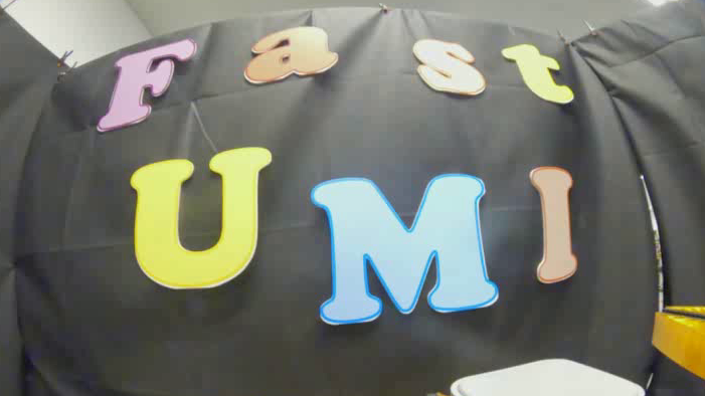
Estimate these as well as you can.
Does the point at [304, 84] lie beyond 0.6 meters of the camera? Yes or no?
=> Yes
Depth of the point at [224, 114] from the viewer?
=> 0.741 meters
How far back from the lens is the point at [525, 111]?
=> 0.786 meters
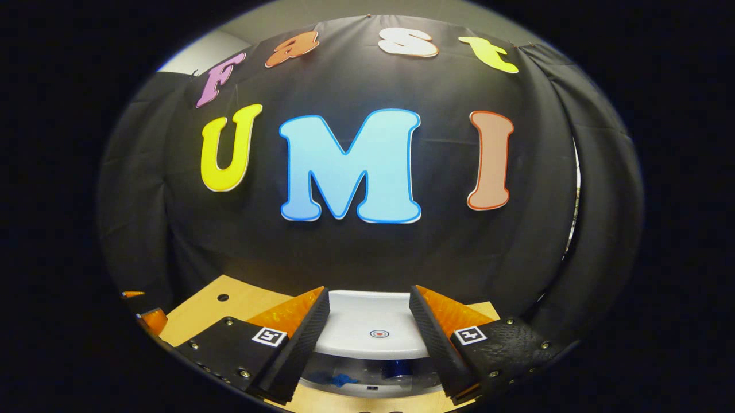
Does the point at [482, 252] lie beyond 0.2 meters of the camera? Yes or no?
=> Yes
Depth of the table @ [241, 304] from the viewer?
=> 0.453 meters
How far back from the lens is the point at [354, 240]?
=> 0.442 meters
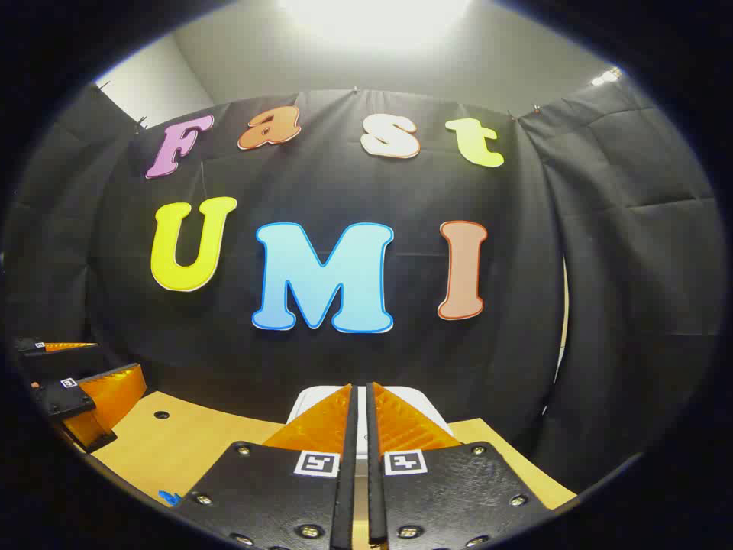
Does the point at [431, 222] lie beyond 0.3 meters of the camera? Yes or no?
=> Yes
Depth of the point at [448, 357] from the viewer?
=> 0.596 meters
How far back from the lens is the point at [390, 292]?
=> 0.577 meters
